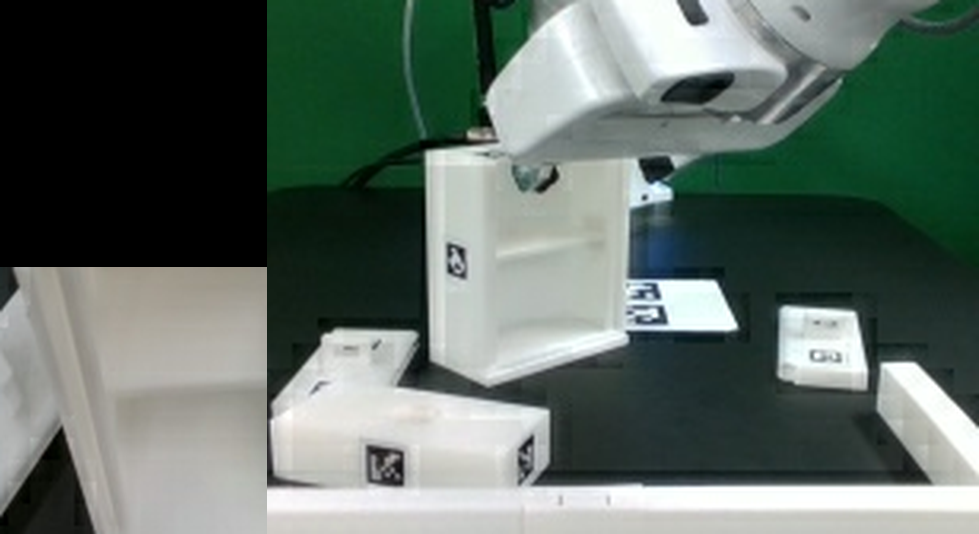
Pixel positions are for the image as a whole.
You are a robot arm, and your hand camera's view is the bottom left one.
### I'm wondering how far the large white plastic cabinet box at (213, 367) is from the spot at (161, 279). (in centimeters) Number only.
3.1

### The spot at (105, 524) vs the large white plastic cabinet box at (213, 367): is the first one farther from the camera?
yes

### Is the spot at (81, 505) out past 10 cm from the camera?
yes

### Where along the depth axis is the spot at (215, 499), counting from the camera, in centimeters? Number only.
22.3

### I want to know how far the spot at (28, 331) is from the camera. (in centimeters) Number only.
25.4

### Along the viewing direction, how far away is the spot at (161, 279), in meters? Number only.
0.175

